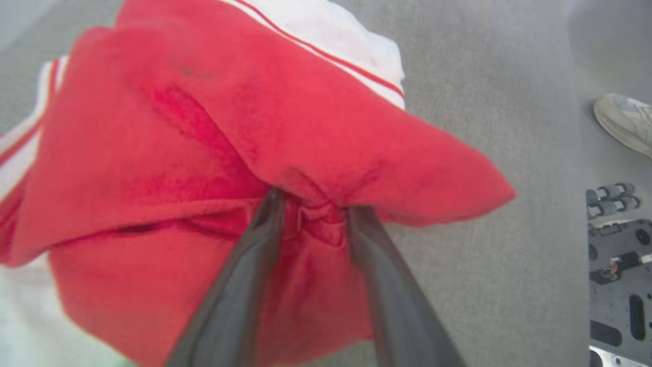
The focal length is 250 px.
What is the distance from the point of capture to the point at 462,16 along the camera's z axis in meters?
0.237

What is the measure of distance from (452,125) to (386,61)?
6.5 centimetres

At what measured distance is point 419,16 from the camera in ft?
0.734

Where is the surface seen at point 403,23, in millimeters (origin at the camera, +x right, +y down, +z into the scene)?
(69, -134, 216)

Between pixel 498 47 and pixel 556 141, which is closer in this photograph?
pixel 556 141

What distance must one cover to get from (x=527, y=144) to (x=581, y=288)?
0.332ft

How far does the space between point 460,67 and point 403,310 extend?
211 mm

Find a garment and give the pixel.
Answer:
[284,117]

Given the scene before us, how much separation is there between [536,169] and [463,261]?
98 mm

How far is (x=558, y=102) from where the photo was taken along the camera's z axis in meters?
0.209

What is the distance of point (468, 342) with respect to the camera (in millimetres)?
122

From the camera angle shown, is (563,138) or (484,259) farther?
(563,138)

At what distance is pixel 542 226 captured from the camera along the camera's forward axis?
0.514ft

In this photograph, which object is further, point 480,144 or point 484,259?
point 480,144

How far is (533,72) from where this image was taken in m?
0.221

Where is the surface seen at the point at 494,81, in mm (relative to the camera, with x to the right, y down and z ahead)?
(144, -79, 205)

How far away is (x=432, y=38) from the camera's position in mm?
216

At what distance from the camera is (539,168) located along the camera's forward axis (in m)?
0.176
